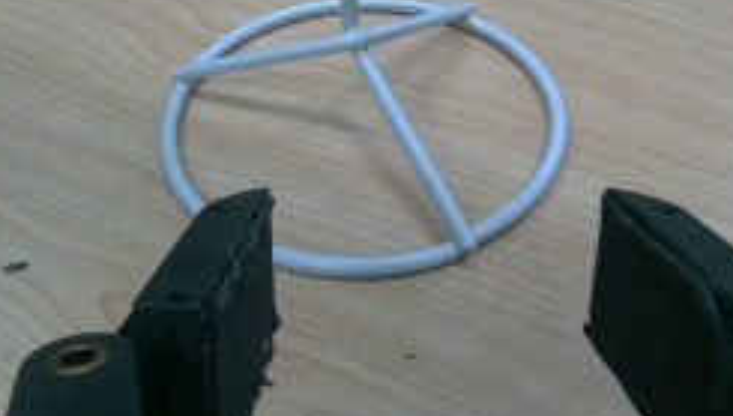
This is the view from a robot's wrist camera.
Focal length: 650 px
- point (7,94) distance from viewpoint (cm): 23.8
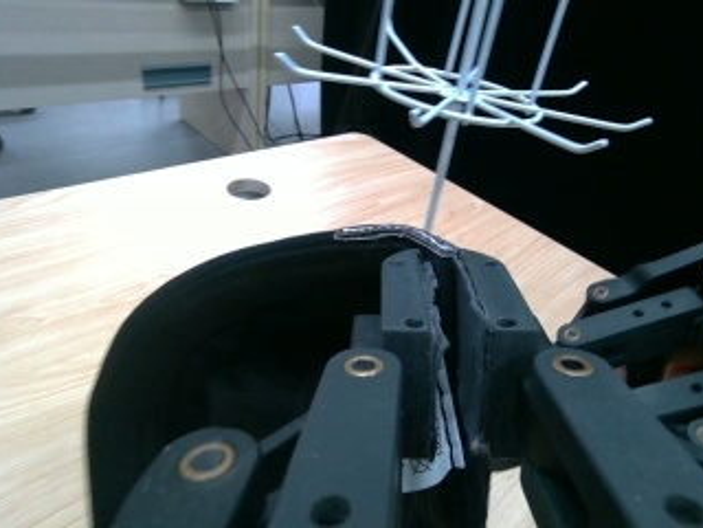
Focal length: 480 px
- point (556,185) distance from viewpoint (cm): 117.7
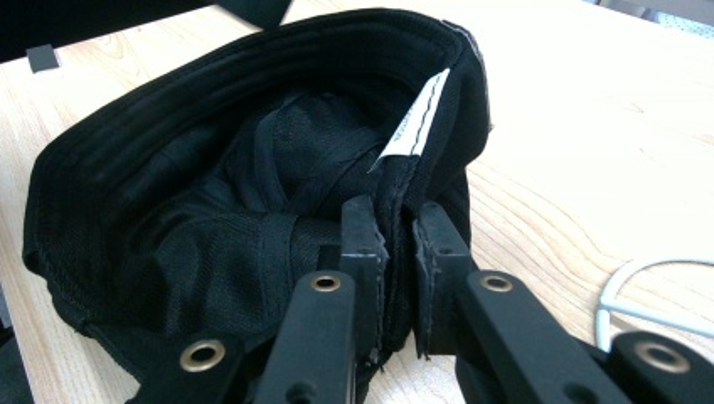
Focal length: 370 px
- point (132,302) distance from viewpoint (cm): 15.3
